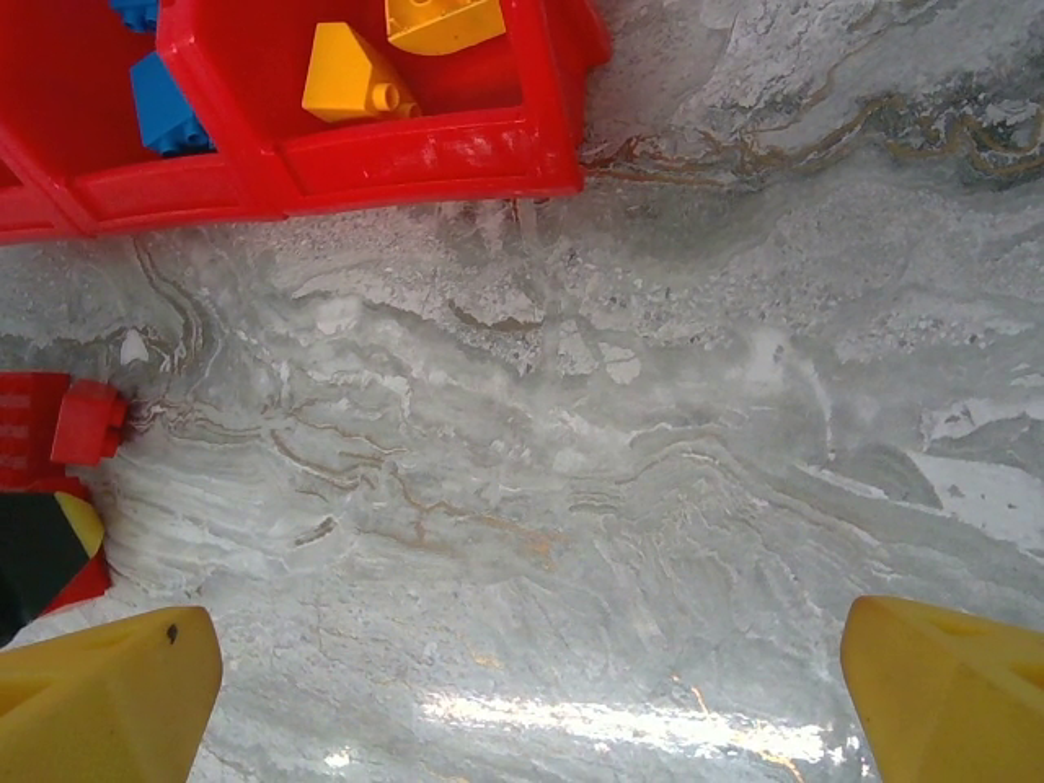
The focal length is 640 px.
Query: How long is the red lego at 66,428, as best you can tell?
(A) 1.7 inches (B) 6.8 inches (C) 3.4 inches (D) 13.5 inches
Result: (A)
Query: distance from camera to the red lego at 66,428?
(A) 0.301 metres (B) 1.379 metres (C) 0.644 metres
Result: (A)
